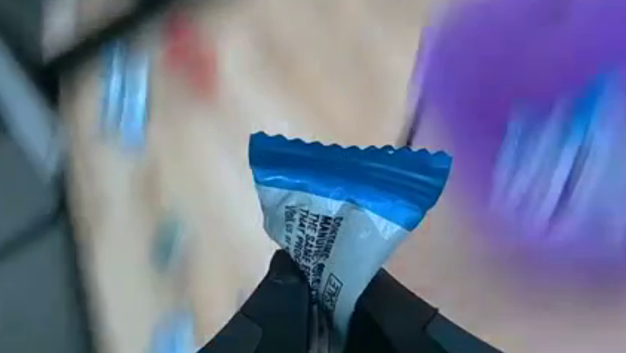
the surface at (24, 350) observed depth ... 395 millimeters
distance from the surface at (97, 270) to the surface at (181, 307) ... 100 millimeters
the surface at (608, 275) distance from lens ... 296 millimeters
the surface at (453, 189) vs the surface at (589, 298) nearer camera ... the surface at (589, 298)
